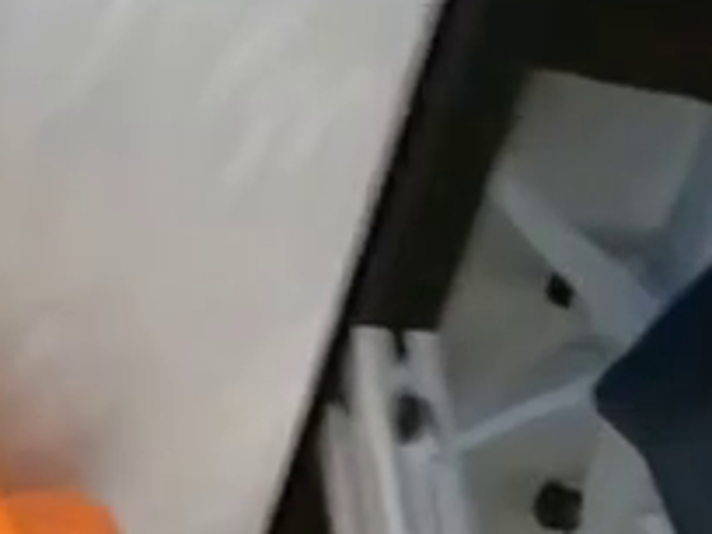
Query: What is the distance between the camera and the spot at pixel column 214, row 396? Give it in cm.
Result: 21.5 cm.
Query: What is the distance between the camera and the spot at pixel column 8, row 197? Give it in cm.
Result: 18.1 cm.
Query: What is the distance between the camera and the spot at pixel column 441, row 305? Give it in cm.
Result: 22.8 cm.
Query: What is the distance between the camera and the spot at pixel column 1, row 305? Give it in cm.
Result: 18.6 cm.
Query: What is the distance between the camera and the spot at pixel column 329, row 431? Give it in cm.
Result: 22.2 cm.
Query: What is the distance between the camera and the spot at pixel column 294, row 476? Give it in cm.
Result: 22.9 cm.
